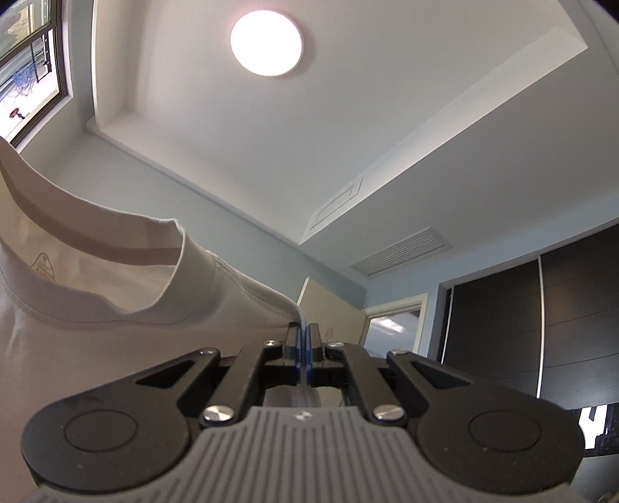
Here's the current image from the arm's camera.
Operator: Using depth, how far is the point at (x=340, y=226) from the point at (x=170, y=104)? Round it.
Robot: 5 feet.
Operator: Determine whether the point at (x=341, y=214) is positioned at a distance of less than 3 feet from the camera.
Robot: Nope.
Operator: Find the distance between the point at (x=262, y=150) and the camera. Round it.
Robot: 7 feet.
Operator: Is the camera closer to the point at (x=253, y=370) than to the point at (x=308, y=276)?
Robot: Yep.
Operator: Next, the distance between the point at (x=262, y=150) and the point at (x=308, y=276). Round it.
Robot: 4 feet.
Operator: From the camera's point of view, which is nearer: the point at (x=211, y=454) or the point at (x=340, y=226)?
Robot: The point at (x=211, y=454).
